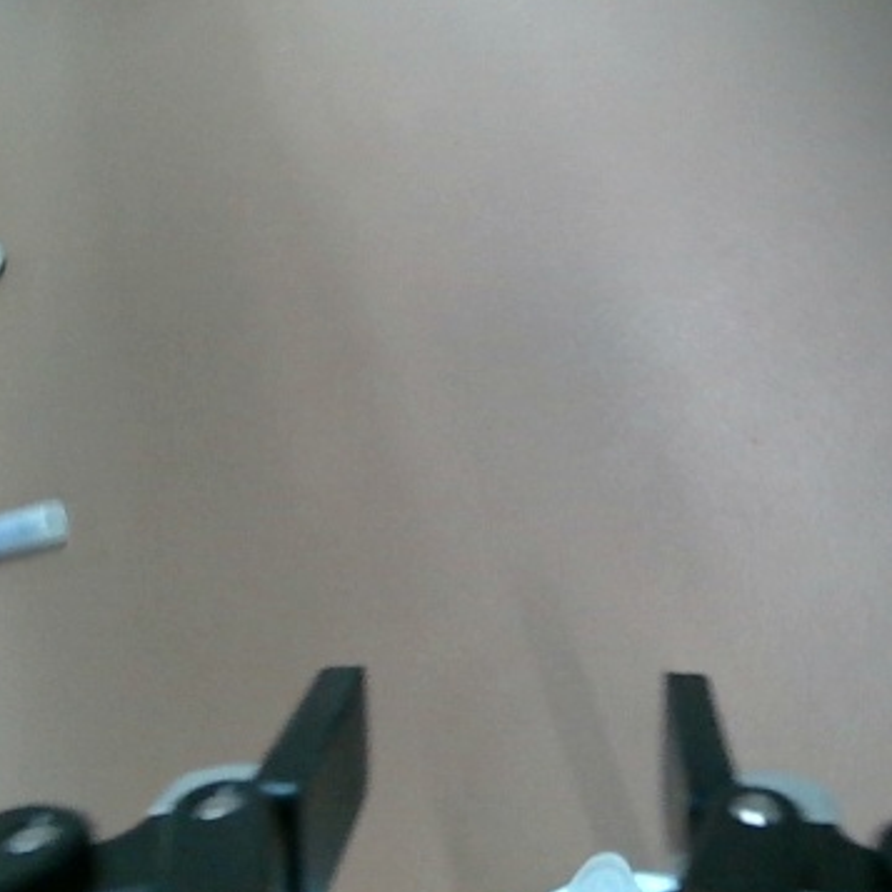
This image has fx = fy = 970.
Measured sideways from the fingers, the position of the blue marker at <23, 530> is nine inches to the left.
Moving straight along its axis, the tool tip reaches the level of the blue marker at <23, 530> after nine inches.
